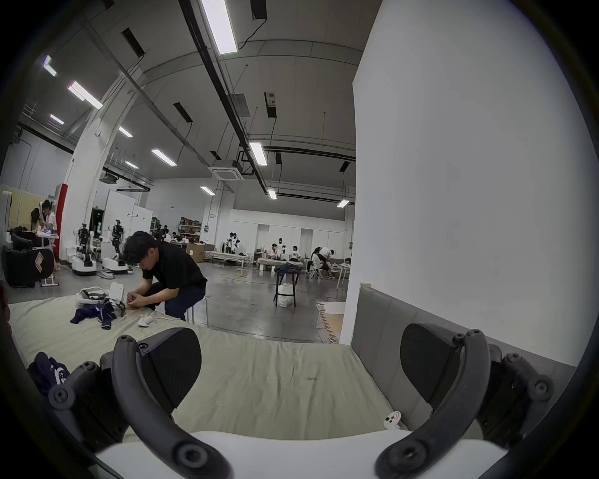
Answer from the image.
- I want to know how far the spot at column 259, row 317 is from the camera. Answer in a sentence.
- The spot at column 259, row 317 has a depth from the camera of 239 cm.
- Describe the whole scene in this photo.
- A wide-angle view shows a large indoor workspace with a high ceiling, strip lights and a grey floor. In front is a bed-like surface with a pale green cover, and a person is bent over beside it using their hands. Other people and equipment are in the background, and black gripper parts are at the bottom edge.
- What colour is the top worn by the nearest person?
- Black
- For this image, determine the depth of the spot at column 172, row 107. Answer in a sentence.
- Seen from the camera, the spot at column 172, row 107 lies at a depth of 386 cm.
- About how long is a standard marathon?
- About 42 kilometres (26 miles)
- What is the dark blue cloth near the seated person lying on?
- The pale green covered surface
- Find the depth of the grey padded panel at pixel column 388, row 324. Answer in a sentence.
- Measured from the camera, the grey padded panel at pixel column 388, row 324 is 59 cm away.
